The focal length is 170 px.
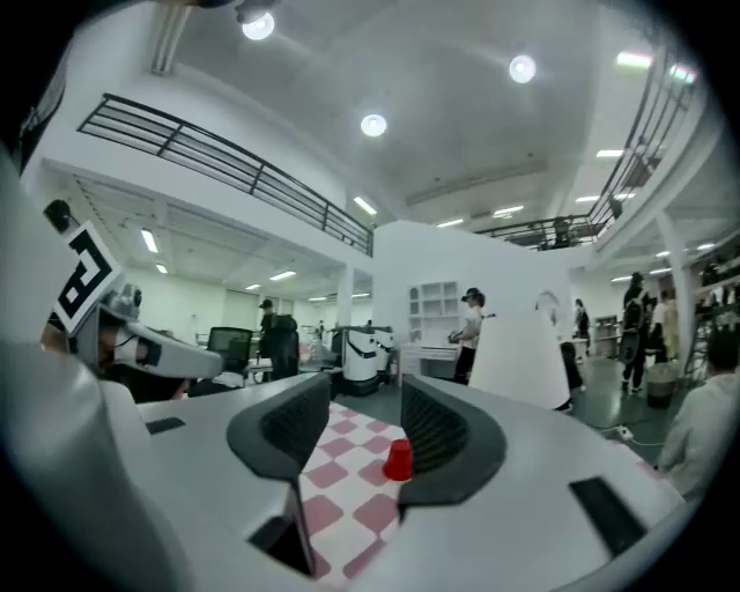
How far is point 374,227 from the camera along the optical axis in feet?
15.900

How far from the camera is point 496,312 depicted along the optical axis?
2.559 metres

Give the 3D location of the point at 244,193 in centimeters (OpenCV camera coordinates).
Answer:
(-174.5, -139.3, 202.7)

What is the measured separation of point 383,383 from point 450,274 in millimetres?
2388

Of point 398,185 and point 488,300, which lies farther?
point 398,185

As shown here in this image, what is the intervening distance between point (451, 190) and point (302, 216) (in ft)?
17.458

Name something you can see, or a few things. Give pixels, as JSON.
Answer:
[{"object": "red cup", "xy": [398, 459]}]

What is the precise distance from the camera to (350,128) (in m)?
3.485

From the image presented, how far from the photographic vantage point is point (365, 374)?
2562 mm

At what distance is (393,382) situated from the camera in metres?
2.913

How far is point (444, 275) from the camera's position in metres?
3.195

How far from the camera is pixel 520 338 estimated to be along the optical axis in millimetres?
245

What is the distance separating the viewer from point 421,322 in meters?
3.166

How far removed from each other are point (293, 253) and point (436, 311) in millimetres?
3195

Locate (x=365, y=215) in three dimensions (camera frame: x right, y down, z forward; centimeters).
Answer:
(0.0, -303.3, 675.5)

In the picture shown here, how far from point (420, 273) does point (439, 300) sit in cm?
72.4

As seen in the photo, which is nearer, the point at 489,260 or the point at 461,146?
the point at 489,260
